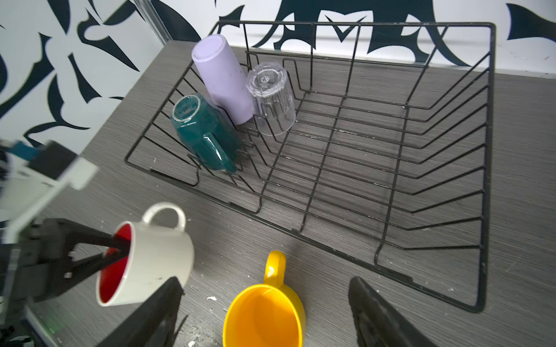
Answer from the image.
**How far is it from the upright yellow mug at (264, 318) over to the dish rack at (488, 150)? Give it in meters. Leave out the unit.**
0.315

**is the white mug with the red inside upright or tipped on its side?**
tipped on its side

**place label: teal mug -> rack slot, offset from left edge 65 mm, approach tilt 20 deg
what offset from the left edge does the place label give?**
65 mm

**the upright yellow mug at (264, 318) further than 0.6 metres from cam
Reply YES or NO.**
NO

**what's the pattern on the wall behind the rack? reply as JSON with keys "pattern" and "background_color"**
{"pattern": "dark curved, pointed shapes", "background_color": "white"}

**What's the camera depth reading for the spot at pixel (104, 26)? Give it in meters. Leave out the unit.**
0.546

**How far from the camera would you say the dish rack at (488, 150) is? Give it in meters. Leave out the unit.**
0.190

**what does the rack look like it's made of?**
dark metal wire

